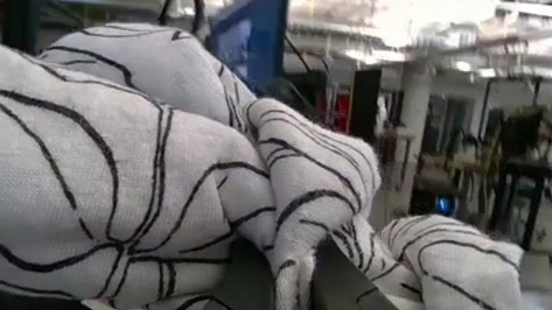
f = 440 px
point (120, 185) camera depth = 0.3 ft
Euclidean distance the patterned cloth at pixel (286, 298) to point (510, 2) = 19.6 ft
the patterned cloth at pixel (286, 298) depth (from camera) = 0.3 ft
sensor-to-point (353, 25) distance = 17.2 ft
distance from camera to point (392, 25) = 17.3 ft
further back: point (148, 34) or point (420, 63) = point (420, 63)
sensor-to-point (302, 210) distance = 0.3 ft
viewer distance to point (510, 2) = 17.2 ft
